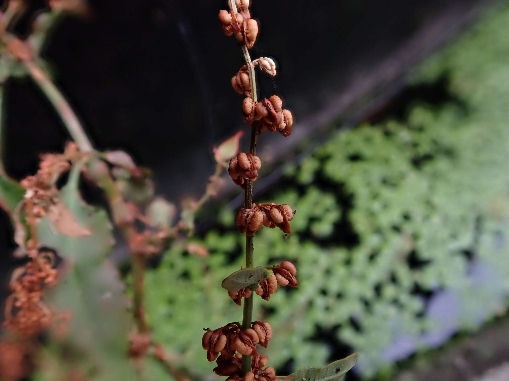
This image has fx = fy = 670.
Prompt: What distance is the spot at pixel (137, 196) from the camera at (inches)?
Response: Roughly 6.2 inches from the viewpoint.

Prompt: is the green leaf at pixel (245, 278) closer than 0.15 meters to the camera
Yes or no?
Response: Yes.

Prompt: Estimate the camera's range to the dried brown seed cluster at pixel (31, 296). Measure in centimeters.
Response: 13.2 centimeters or so.

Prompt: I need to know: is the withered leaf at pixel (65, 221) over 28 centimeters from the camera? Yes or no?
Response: No.

